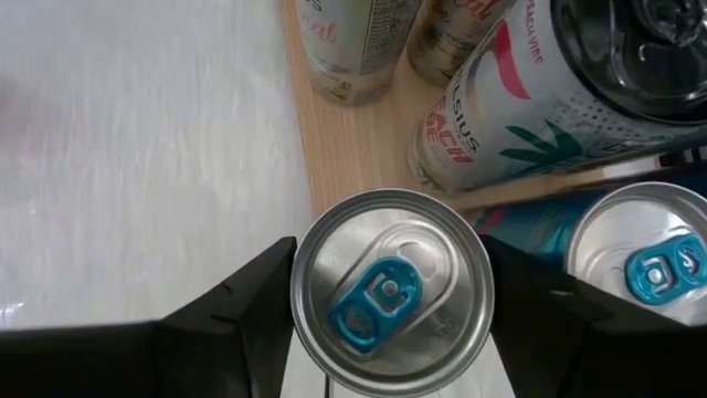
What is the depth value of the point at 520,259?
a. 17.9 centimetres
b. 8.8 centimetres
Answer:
b
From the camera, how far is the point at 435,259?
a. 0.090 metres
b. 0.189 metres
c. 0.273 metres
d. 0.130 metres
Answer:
a
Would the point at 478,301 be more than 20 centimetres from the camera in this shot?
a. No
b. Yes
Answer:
a
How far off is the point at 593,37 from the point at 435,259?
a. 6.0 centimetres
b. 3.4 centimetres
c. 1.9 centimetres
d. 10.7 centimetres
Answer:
a
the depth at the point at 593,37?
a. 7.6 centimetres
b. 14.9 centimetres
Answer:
a
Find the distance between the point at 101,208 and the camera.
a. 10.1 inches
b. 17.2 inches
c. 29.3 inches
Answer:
a
